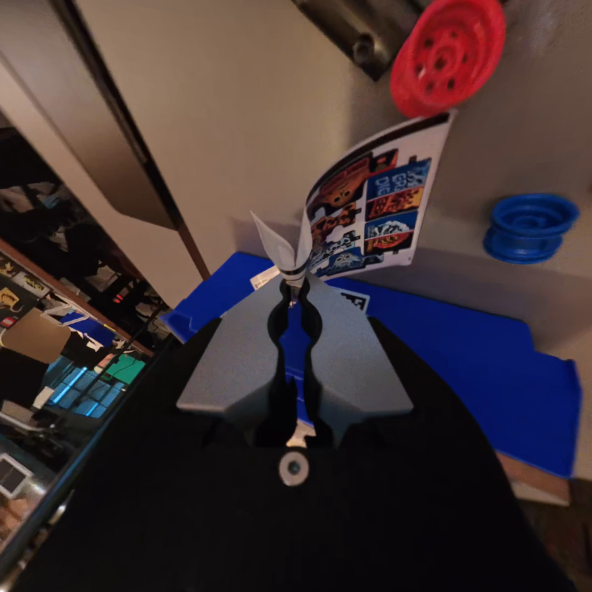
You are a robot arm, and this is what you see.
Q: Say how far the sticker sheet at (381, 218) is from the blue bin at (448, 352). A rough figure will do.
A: around 11 cm
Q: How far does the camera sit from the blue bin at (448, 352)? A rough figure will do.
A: around 17 cm
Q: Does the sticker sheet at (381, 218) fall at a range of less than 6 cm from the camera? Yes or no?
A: no
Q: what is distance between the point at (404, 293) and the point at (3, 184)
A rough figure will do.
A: around 205 cm
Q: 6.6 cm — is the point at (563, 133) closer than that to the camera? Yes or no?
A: no
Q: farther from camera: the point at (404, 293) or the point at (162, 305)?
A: the point at (162, 305)
